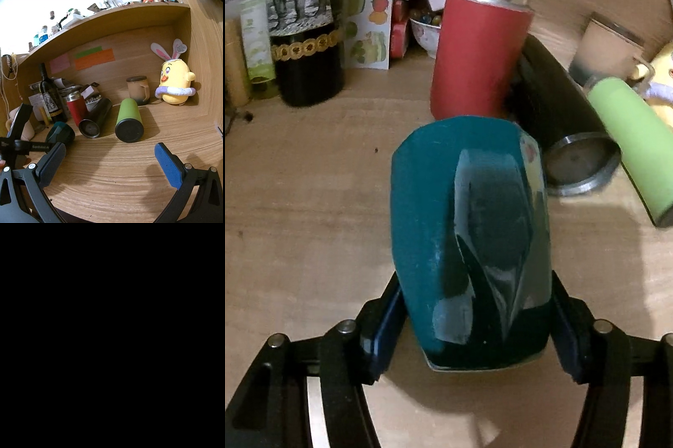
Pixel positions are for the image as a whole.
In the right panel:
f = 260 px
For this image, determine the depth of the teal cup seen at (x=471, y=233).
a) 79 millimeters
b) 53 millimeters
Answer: a) 79 millimeters
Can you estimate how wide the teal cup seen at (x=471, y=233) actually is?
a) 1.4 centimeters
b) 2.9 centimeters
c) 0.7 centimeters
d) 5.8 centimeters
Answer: d) 5.8 centimeters
